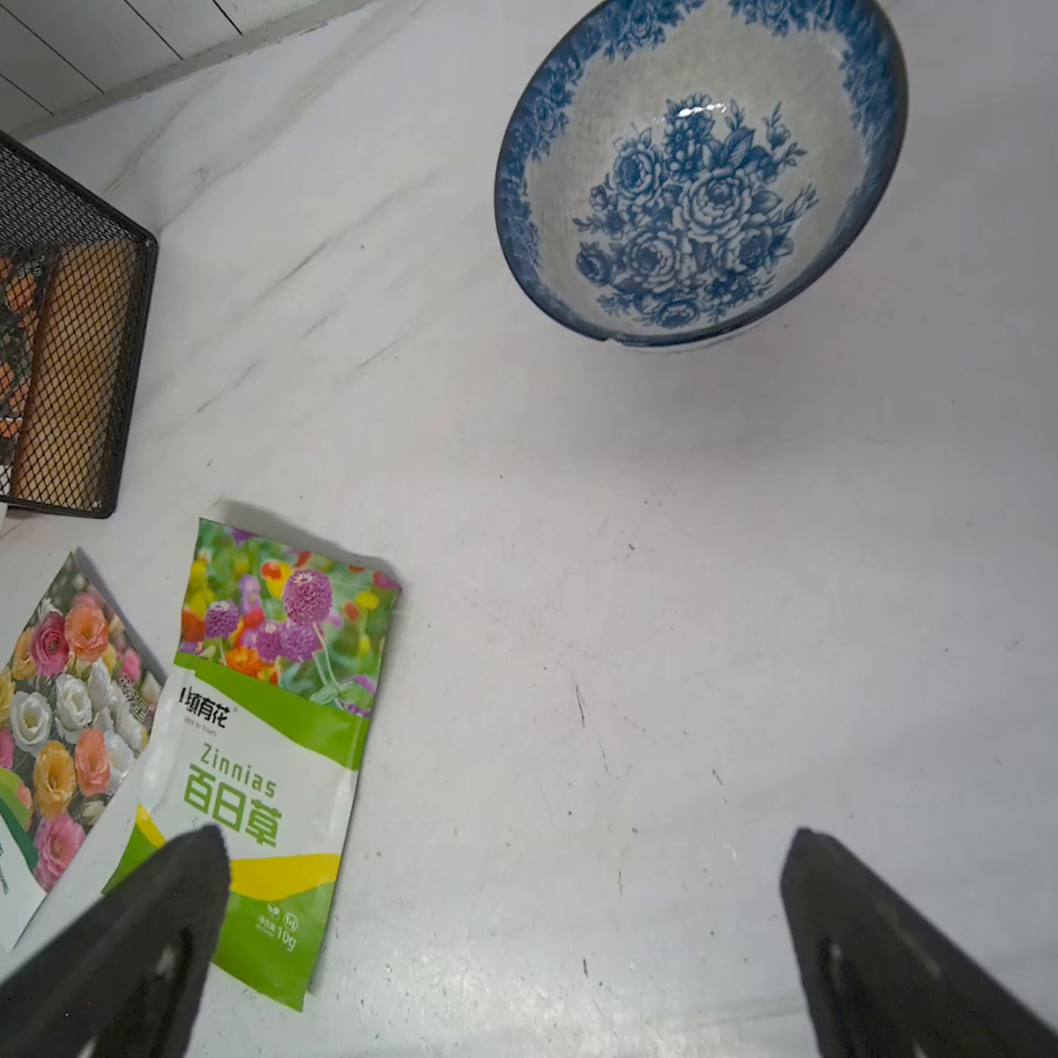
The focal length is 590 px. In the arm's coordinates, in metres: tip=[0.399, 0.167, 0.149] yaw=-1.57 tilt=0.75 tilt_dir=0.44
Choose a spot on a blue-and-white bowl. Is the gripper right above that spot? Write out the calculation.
Blue-and-white bowl: pixel (696, 175)
Going straight down, the gripper lands at: (645, 751)
Error right in the picture ≈ 0.031 m
Error up in the picture ≈ 0.197 m
Picture right, in the arm's axes = (cos(yaw), sin(yaw)) = (cos(-1.57), sin(-1.57)) = (0.001, -1.000)
Picture up, in the arm's axes = (-sin(yaw), cos(yaw)) = (1.000, 0.001)
Move = error right × picture right + error up × picture up = 0.031 × (0.001, -1.000) + 0.197 × (1.000, 0.001) = (0.197, -0.031) m
Target = tip + move = (0.399, 0.167) + (0.197, -0.031) = (0.596, 0.136) m
Length of the move = √(0.197² + (-0.031)²) = 0.199 m
Lined up (within 0.02 m)? 0.199 ≥ 0.02, so no
